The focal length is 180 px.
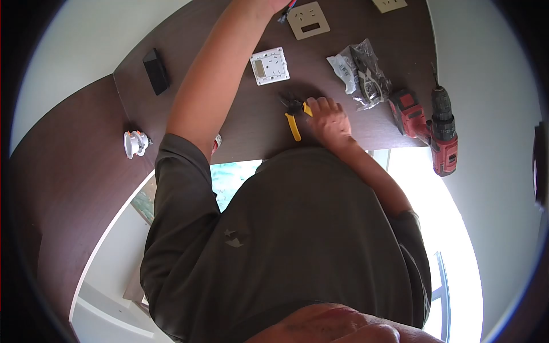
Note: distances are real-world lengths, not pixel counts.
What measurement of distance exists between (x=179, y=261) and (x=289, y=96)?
0.428 metres

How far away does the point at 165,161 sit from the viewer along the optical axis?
0.653 ft

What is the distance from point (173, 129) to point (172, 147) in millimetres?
24

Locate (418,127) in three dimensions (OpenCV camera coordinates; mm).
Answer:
(329, -91, 309)

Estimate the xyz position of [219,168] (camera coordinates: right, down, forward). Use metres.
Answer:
(-0.622, 0.023, 1.765)

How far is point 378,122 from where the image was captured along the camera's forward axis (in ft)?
1.404

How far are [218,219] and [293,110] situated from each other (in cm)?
34.8

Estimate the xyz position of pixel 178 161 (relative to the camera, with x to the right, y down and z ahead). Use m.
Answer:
(-0.128, -0.006, 0.197)

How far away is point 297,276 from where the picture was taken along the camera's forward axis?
0.169 m

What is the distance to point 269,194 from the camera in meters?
0.278

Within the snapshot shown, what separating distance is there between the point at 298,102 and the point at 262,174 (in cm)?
22.0

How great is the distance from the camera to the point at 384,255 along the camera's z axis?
0.602 ft

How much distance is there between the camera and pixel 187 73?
18.8cm

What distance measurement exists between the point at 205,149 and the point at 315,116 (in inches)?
9.83

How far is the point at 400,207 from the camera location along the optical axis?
288 millimetres

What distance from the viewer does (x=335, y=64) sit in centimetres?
35.1

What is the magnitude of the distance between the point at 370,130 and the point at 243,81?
1.262ft

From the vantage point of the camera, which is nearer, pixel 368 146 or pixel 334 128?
pixel 334 128

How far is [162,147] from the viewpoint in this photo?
203 mm

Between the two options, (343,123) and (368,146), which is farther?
(368,146)
